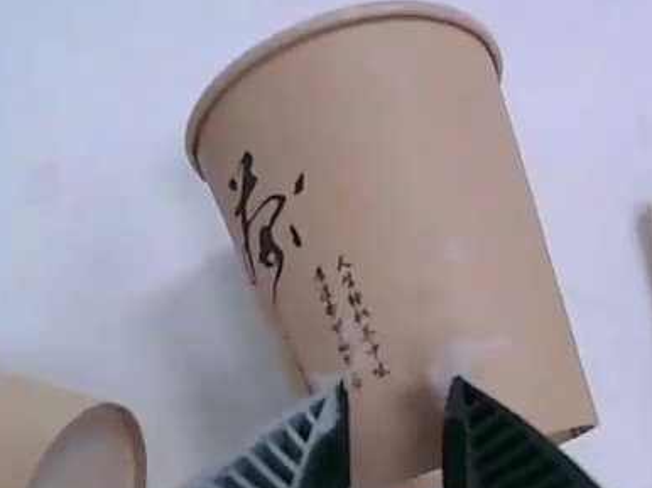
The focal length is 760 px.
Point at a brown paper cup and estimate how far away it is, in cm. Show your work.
Pixel: (353, 149)
Endpoints: (313, 18), (445, 389)
Span in the image = √((445 - 313)² + (389 - 18)²) = 394 px
Physical span ≈ 7.6 cm
Distance from the camera = focal length · physical span / span in the image = 760 · 7.6 / 394 = 14.7 cm
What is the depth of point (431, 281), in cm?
14.1
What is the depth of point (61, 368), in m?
0.22
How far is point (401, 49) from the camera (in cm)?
15.0
